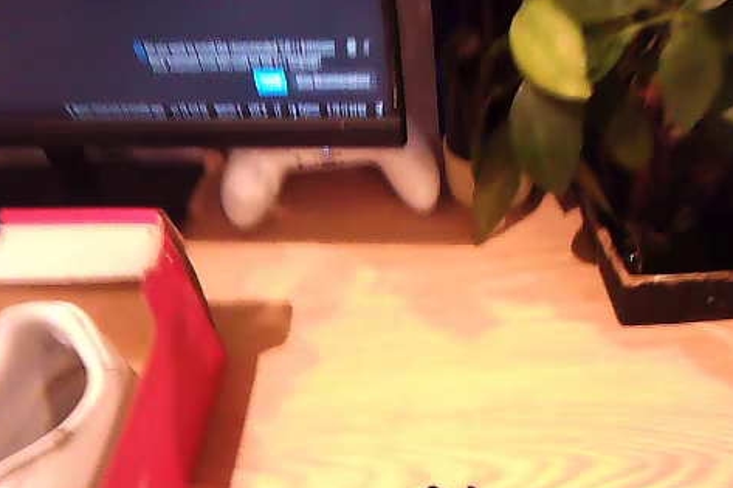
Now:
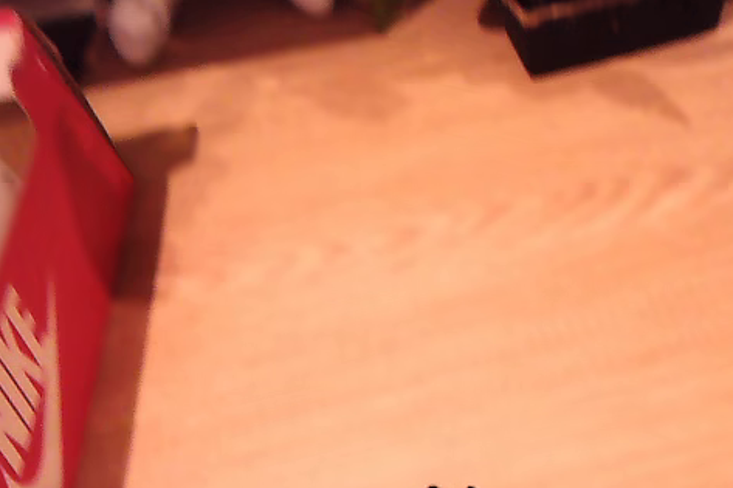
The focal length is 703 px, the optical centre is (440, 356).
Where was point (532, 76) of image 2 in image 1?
[622, 323]
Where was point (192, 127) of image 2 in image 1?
[288, 306]
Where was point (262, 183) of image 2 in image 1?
[349, 383]
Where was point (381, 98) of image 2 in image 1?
[474, 313]
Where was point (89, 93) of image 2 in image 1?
[192, 249]
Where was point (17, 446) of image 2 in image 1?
out of view
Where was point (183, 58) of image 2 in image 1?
[286, 229]
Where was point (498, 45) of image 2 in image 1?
[589, 280]
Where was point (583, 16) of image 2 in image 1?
[683, 287]
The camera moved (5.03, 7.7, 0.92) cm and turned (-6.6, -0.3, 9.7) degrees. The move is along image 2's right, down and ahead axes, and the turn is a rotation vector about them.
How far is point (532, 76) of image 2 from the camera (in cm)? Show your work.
Same point in image 1: (622, 323)
Lens distortion: small
Without the rotation = (622, 323) rotated by (6.6, 0.3, -9.7) degrees = (613, 210)
Shift in y = 210 - 76 = 134 px
Pixels from centre = 210 - 356 = -146 px
Depth = (focal length × move down - pixels from centre × move ahead) / shift = (703 × 7.7 - (-146) × 0.92) / 134 = (5413.1 - (-134.32)) / 134 = 5547.42 / 134 = 41.4 cm
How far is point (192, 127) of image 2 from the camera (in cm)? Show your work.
Same point in image 1: (288, 306)
Lens distortion: small
Without the rotation = (288, 306) rotated by (6.6, 0.3, -9.7) degrees = (277, 251)
Shift in y = 251 - 127 = 124 px
Pixels from centre = 251 - 356 = -105 px
Depth = (focal length × move down - pixels from centre × move ahead) / shift = (703 × 7.7 - (-105) × 0.92) / 124 = (5413.1 - (-96.6)) / 124 = 5509.7 / 124 = 44.4 cm
